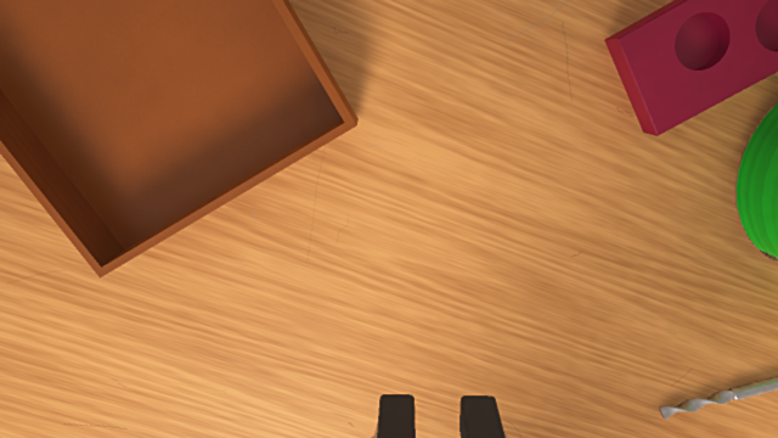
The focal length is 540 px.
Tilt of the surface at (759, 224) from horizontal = 90°
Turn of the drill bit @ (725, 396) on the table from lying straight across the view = 16°
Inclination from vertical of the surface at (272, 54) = 90°
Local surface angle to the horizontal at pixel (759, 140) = 90°
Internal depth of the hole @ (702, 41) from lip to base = 0.6 cm
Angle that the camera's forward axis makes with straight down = 16°
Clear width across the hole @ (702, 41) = 2.0 cm
